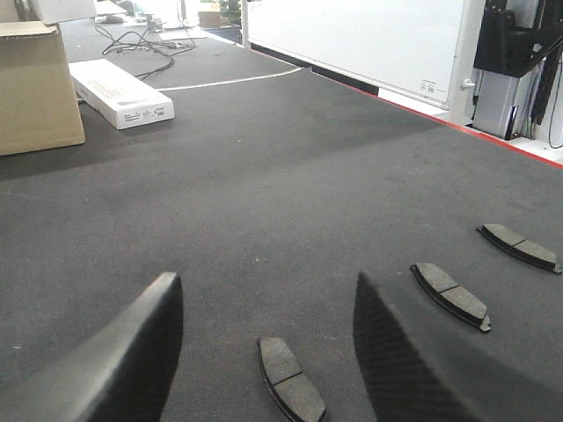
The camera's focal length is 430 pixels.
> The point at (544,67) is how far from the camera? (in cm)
approx. 148.6 centimeters
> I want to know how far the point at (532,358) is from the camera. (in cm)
approx. 42.6 centimeters
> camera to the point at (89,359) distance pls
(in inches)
approx. 3.3 inches
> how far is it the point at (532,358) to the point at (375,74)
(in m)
approx. 0.965 meters
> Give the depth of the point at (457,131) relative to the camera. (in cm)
approx. 96.9 centimeters
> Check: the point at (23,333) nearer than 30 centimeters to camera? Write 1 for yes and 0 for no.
0
